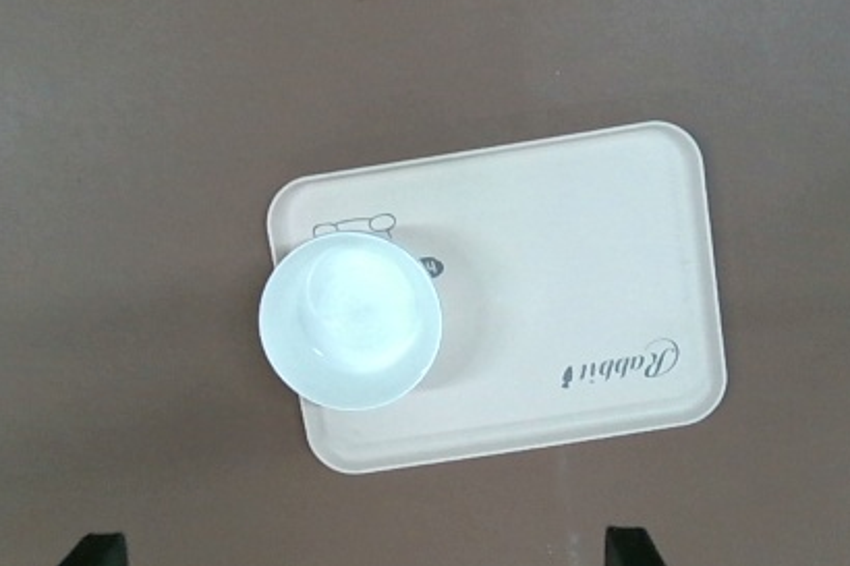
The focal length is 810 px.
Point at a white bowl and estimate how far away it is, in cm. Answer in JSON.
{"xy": [347, 314], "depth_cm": 56.4}
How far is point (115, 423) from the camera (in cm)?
59.3
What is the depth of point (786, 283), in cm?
57.2
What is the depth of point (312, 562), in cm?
60.6
